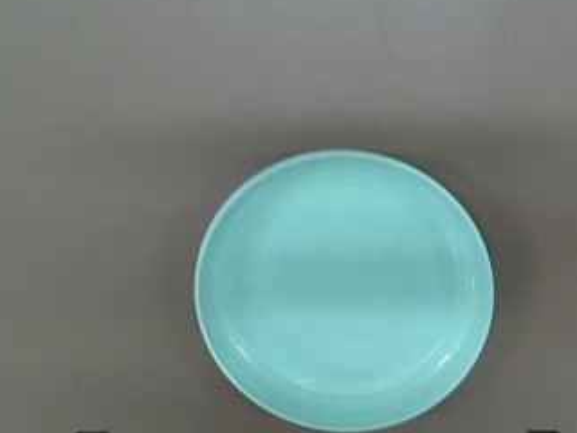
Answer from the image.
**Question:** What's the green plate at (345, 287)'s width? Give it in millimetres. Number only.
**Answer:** 197

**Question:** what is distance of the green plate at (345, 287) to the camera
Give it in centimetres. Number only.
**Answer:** 48.2

